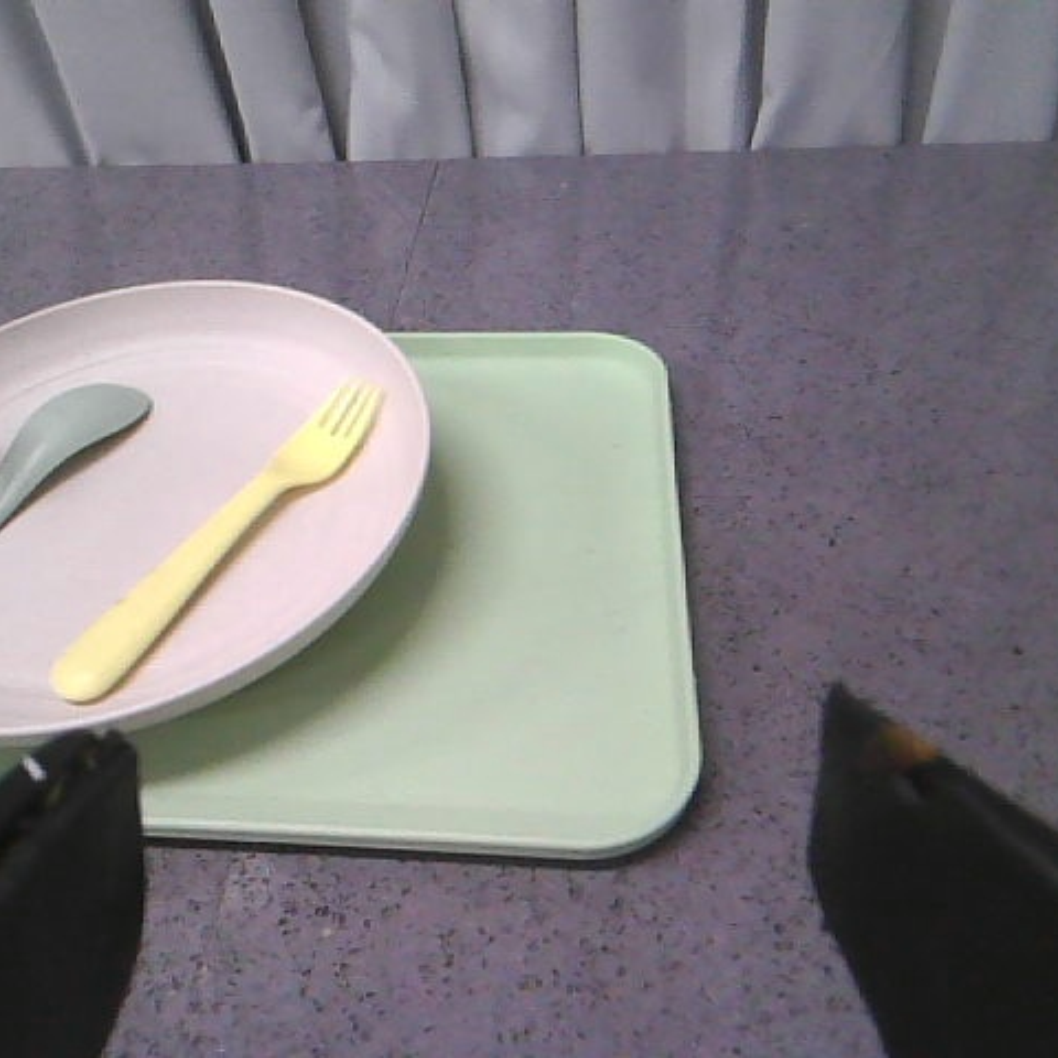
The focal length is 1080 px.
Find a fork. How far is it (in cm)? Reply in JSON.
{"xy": [98, 660], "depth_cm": 36.5}
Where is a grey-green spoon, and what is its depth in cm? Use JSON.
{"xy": [80, 417], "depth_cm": 45.6}
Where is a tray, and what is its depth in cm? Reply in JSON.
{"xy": [494, 706], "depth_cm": 34.2}
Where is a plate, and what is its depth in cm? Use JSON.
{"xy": [236, 362], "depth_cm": 47.6}
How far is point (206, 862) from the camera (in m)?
0.310
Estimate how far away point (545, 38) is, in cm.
65.0
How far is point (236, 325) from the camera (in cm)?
47.5
